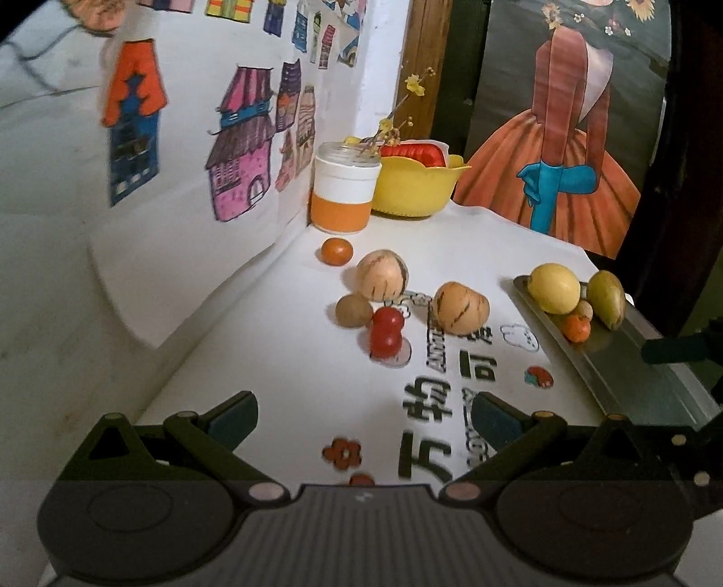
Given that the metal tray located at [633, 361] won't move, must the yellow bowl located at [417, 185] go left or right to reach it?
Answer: right
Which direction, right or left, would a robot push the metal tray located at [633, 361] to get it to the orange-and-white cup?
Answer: left
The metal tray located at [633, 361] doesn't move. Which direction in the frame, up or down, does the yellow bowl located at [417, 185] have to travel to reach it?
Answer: down
